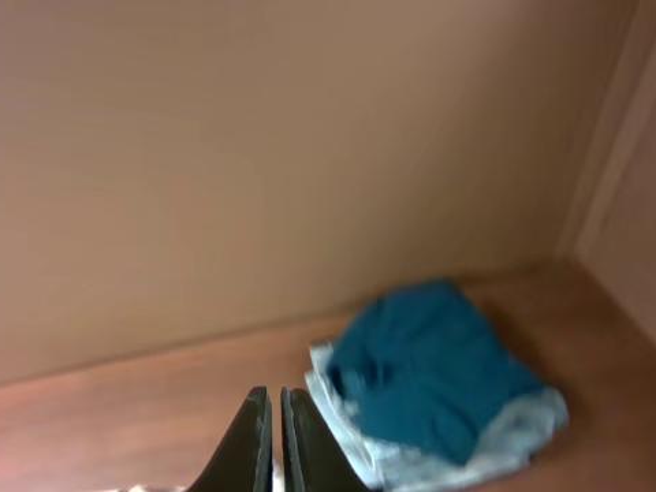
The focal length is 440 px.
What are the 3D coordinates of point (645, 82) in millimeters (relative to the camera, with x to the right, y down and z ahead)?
(400, -207, 597)

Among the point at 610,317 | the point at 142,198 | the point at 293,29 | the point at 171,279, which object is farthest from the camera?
the point at 610,317

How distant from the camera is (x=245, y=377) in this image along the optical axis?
730 millimetres

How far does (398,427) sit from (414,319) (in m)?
0.16

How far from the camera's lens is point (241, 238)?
2.142 feet

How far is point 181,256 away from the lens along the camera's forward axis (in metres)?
0.65

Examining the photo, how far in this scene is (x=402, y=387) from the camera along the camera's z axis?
1.839 ft

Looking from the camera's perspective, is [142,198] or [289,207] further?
[289,207]

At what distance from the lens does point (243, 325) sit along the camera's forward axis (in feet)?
2.60

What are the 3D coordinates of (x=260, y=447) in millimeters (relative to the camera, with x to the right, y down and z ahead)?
(-10, 30, 66)

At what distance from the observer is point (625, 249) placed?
70.9 cm

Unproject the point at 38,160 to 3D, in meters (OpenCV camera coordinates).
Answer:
(-0.352, -0.104, 0.506)

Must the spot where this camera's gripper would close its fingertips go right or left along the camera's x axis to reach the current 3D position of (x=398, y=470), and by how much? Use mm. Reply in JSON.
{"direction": "right", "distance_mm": 93}

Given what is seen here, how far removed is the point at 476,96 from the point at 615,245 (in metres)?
0.35

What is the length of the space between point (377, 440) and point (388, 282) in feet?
0.99

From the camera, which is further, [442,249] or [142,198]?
[442,249]

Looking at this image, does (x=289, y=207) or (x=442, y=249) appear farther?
(x=442, y=249)

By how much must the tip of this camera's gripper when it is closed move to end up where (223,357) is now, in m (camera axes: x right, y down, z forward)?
(-0.175, 0.161, 0.669)

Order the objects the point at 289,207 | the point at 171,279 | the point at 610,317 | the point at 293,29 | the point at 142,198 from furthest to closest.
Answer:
1. the point at 610,317
2. the point at 171,279
3. the point at 289,207
4. the point at 142,198
5. the point at 293,29

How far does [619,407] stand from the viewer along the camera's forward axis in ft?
2.06

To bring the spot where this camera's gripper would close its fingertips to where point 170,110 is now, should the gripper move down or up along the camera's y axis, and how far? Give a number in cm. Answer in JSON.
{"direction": "up", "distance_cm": 19.3}

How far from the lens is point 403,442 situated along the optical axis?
52.5 cm

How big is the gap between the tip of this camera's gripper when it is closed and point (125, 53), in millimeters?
475

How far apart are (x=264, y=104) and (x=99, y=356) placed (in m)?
0.57

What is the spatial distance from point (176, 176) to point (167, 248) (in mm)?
127

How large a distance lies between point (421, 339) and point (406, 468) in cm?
16.2

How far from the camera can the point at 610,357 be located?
2.240ft
